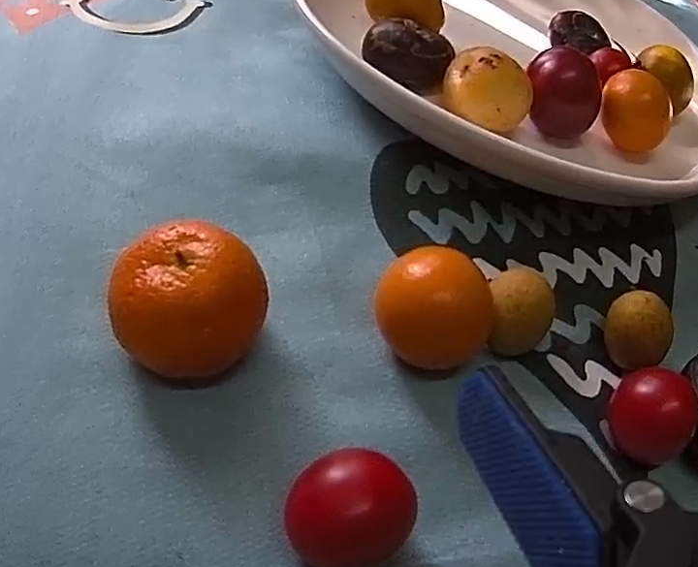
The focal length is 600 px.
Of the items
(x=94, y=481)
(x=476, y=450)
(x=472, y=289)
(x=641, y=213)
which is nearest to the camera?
(x=476, y=450)

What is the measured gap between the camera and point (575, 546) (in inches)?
3.06

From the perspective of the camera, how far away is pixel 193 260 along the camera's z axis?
150 mm

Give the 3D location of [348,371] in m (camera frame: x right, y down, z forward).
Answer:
(0.000, 0.026, 0.176)

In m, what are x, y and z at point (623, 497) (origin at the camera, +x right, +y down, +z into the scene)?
(0.042, 0.032, 0.079)

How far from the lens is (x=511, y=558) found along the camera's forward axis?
0.484ft

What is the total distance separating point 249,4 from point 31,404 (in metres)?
0.25

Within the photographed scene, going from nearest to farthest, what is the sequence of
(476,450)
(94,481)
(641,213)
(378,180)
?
(476,450) → (94,481) → (378,180) → (641,213)

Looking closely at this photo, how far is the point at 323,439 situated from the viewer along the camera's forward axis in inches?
6.34

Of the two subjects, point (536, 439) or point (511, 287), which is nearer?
point (536, 439)

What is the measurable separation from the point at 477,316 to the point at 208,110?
141 mm

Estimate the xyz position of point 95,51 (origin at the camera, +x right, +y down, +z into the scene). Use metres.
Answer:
(-0.118, -0.109, 0.247)

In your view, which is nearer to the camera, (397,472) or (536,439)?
(536,439)

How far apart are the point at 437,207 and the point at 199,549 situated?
0.482 ft

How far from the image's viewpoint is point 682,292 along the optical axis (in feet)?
0.74

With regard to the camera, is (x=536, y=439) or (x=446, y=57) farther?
(x=446, y=57)

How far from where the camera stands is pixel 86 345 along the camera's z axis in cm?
16.2

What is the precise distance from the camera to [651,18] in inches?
13.04

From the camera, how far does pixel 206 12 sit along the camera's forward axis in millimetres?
290

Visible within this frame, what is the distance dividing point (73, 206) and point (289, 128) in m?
0.09

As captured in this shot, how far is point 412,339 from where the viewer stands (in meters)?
0.17

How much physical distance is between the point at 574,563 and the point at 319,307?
12.4 centimetres

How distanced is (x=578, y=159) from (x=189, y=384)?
7.60 inches
